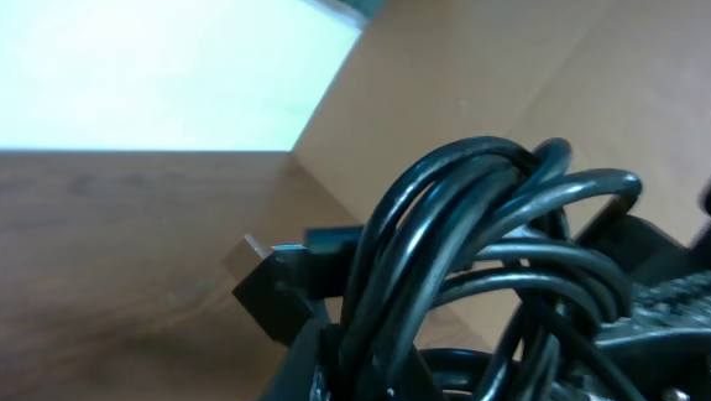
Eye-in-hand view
The depth of the point at (177, 292) is 52.1 centimeters.
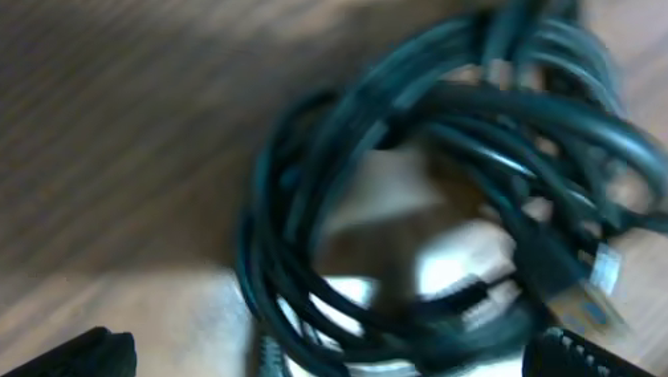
The depth of the point at (644, 337) is 18.5 centimeters.
